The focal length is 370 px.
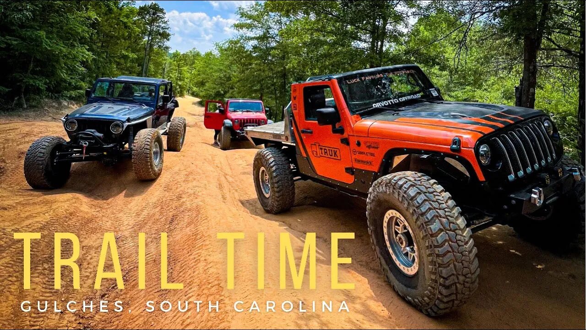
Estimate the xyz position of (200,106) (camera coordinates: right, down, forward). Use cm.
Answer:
(-1414, -901, 5738)

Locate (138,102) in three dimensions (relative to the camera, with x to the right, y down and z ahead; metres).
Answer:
(-3.91, -1.58, 9.45)

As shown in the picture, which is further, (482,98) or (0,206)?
(482,98)

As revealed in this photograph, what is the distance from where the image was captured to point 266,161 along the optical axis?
5.85 meters

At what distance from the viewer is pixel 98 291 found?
4426mm

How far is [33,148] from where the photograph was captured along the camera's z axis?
7.47m

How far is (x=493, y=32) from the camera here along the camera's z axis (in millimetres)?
8250

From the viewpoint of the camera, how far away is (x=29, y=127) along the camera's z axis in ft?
41.0

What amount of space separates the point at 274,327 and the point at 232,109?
1266 cm

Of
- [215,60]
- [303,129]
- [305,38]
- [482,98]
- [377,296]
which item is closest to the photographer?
[377,296]

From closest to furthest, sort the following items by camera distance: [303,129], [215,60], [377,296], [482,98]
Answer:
[377,296] → [303,129] → [482,98] → [215,60]

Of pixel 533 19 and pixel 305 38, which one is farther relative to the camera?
pixel 305 38

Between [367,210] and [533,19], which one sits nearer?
[367,210]

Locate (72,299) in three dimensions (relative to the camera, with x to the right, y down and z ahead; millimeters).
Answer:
(-2520, 1531, 4281)

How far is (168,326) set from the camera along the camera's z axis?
126 inches

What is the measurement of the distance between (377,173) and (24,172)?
7508 mm

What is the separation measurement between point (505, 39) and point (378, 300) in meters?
8.42

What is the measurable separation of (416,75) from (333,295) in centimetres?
338

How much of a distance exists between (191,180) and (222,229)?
313 centimetres

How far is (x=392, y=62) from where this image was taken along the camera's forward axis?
35.3ft

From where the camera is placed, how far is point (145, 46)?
37.8 m

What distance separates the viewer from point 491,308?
11.1 ft

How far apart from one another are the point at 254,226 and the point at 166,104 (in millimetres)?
6618
